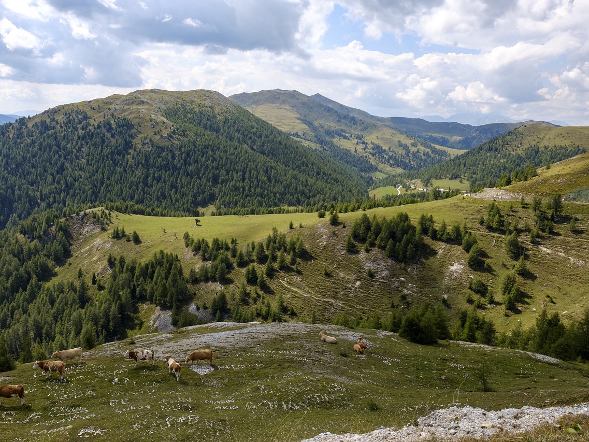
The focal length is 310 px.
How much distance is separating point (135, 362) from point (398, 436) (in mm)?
28759

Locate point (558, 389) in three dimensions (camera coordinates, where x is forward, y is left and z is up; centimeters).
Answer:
(3002, -2518, -1633)

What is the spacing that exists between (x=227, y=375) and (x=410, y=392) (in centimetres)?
1918

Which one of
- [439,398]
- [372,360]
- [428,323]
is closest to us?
[439,398]

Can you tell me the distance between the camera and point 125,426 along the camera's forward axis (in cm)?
2152

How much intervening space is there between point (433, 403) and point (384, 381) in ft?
36.9

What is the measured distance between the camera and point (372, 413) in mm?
24920

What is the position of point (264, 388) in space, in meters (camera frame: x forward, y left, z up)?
(29.70, 2.89, -16.21)

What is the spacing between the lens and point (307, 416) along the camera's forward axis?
972 inches

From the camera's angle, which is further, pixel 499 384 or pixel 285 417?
pixel 499 384

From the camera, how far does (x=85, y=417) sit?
23030mm

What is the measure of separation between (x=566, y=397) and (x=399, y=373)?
64.9 ft

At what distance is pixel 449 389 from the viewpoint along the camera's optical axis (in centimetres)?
3545

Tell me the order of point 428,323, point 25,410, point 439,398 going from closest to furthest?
point 25,410, point 439,398, point 428,323

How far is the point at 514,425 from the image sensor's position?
15908mm

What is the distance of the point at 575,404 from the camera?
19.8 metres

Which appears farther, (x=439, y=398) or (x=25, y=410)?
(x=439, y=398)

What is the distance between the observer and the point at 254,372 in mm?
34677

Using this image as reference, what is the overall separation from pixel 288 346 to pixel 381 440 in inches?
1201

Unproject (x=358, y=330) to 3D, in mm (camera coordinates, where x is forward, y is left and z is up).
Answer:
(62466, -12722, -22296)

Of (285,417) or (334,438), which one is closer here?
(334,438)

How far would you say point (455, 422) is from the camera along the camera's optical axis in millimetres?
18094

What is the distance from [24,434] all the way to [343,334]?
145 ft
